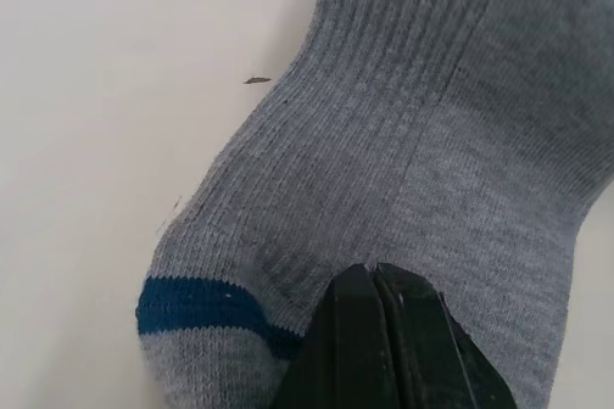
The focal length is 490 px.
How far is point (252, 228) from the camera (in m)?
0.089
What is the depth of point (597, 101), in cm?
9.6
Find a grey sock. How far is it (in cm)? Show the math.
Location: (474, 84)
Opposite edges: (251, 116), (569, 279)
Apparent size = √((569 - 251)² + (279 - 116)²) = 357 px
True size ≈ 7.2 cm
Depth = focal length · true size / apparent size = 490 · 7.2 / 357 = 9.9 cm
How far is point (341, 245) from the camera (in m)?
0.095
